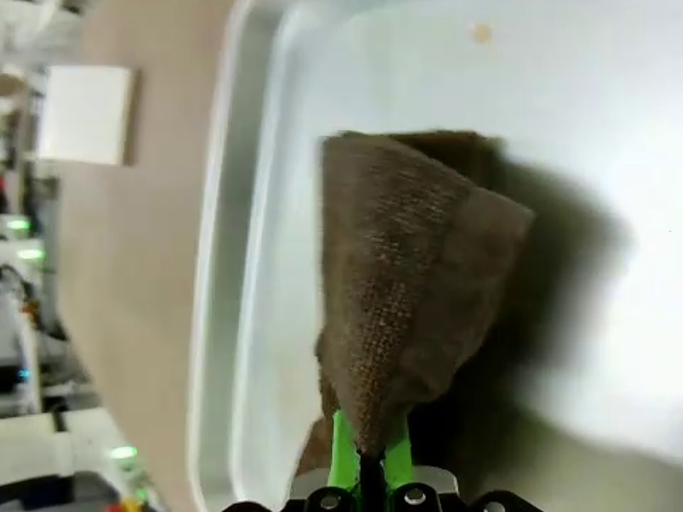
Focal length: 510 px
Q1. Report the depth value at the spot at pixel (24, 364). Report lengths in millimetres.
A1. Looks like 2197 mm.

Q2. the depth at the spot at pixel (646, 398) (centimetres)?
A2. 13.5 cm or so.

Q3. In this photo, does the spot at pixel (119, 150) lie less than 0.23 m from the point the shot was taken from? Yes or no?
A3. no

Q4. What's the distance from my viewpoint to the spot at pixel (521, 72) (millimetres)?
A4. It's about 171 mm away.

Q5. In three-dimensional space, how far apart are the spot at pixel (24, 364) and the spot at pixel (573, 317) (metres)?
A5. approx 2.668 m

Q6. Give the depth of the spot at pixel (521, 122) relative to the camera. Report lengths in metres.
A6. That's 0.172 m.

